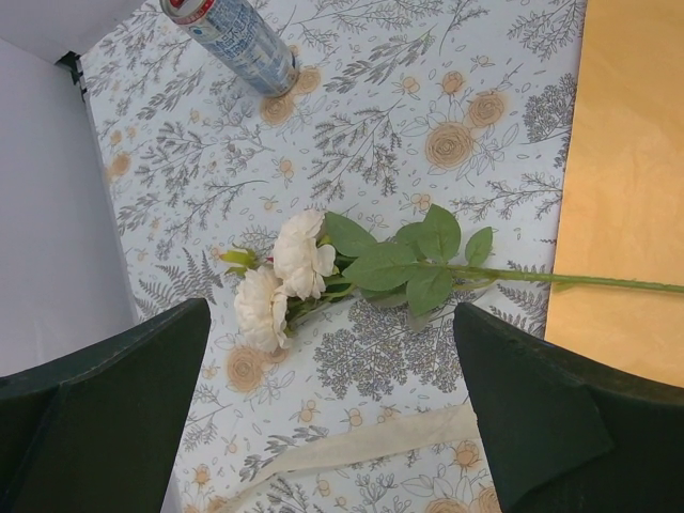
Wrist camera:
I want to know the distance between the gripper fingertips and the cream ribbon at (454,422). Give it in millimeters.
230 millimetres.
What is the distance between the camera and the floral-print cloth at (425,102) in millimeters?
365 millimetres.
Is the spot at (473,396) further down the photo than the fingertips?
Yes.
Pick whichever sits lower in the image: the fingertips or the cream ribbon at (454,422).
The cream ribbon at (454,422).
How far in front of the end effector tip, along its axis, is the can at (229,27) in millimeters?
269 millimetres.
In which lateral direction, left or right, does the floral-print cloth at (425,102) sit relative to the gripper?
Right.
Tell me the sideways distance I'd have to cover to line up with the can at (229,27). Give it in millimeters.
Left by 83 millimetres.
